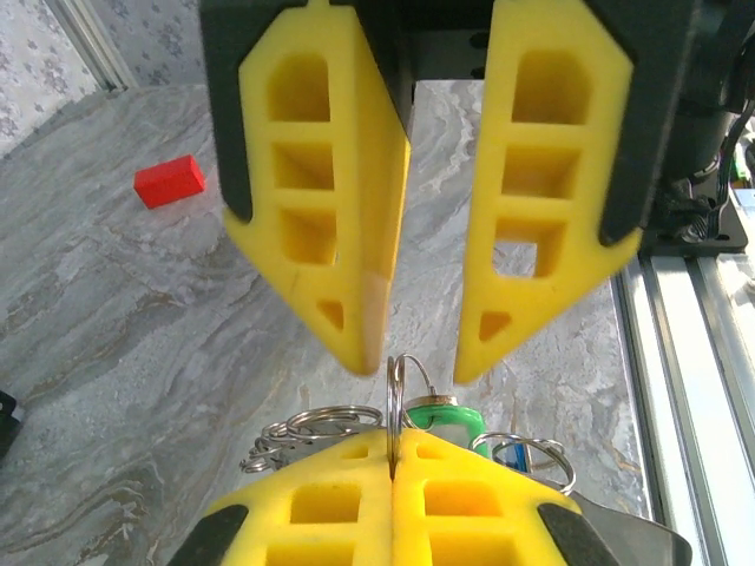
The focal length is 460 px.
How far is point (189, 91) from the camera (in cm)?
65.1
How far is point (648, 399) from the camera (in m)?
0.265
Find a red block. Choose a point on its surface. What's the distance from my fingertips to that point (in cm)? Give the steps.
Where the fingertips would meet: at (389, 457), depth ≈ 9.3 cm
Red block: at (177, 179), depth ≈ 46.1 cm
Forward = object depth − fingertip depth = 46.1 − 9.3 = 36.8 cm
Right of the fingertips ≈ -20.7 cm
Down from the fingertips ≈ -13.9 cm
Distance = √(forward² + right² + down²) = √(36.8² + (-20.7)² + (-13.9)²) = 44.5 cm
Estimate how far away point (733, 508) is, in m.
0.223
